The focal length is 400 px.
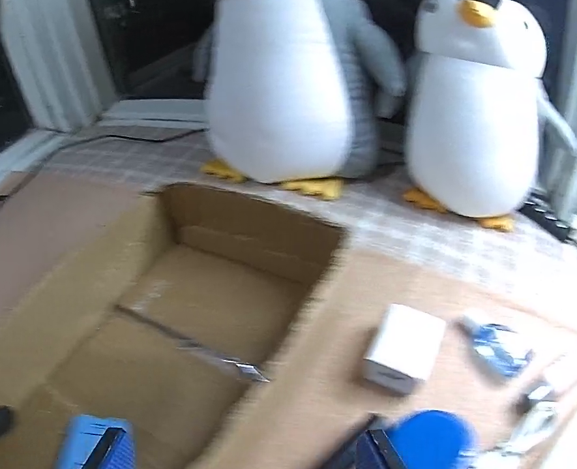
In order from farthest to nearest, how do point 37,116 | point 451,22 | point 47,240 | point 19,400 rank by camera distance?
point 37,116 → point 47,240 → point 451,22 → point 19,400

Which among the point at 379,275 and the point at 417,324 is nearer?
the point at 417,324

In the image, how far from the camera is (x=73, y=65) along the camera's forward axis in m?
0.556

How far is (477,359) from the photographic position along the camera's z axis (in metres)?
0.239

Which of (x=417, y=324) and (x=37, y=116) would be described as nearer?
(x=417, y=324)

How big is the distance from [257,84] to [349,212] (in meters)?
0.142

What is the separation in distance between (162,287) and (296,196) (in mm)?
162

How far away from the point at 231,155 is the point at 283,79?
102mm

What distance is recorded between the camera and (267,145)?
36.6cm

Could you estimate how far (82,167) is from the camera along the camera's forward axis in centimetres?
50.2

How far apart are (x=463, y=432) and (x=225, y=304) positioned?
177 mm

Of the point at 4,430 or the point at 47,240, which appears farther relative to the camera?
the point at 47,240

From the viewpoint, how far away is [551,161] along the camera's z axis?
36.2cm

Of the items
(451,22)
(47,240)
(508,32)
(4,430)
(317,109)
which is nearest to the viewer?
(4,430)

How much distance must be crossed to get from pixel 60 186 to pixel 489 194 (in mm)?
486

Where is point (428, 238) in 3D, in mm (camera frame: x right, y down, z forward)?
(122, -1, 338)

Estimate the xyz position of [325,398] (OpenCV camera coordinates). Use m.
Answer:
(0.024, 0.096, 0.224)

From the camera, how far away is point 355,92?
348 millimetres

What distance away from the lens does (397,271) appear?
303mm

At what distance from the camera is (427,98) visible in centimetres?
31.6

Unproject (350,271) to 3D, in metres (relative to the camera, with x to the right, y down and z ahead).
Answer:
(0.047, 0.027, 0.306)

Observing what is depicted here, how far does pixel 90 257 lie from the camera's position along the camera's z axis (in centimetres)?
26.4

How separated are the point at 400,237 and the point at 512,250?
107 millimetres
